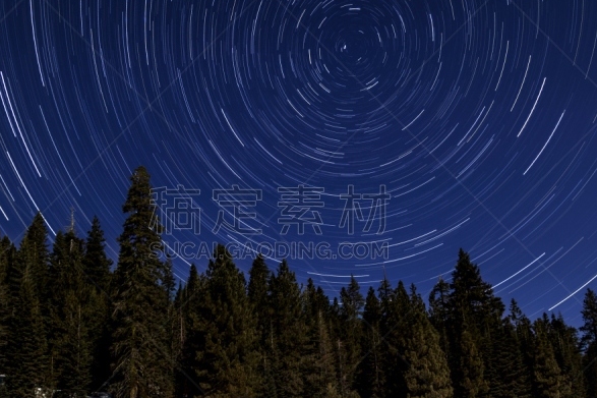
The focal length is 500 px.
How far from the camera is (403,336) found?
2478 inches

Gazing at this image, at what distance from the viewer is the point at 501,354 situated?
63186mm

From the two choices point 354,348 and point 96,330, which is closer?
point 96,330

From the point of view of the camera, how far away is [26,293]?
5049 centimetres

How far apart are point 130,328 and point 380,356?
125 ft

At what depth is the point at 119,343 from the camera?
39.2 meters

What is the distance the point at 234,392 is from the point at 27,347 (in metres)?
20.7

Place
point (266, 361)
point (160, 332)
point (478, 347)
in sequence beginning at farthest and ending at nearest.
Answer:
point (478, 347) > point (266, 361) > point (160, 332)

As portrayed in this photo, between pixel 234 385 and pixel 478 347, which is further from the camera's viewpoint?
pixel 478 347

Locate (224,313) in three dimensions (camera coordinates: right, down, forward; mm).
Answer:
(-7103, 10918, 47124)

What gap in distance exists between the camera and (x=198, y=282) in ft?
229

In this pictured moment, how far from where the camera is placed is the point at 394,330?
66.9m

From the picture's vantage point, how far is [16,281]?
63.8 m

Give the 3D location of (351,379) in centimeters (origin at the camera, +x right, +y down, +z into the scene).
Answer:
(670, 2297, 6332)

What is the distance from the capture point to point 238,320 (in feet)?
156

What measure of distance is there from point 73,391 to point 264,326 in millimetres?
22171

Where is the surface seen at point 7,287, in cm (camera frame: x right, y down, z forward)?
(-3608, 1100, 5978)

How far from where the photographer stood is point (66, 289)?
56.7m

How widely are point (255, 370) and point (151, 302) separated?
44.4 feet

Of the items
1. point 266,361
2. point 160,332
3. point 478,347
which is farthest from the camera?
point 478,347

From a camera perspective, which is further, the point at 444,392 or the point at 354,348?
the point at 354,348

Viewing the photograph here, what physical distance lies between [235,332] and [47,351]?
20748 mm

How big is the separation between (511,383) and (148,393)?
44.2 meters
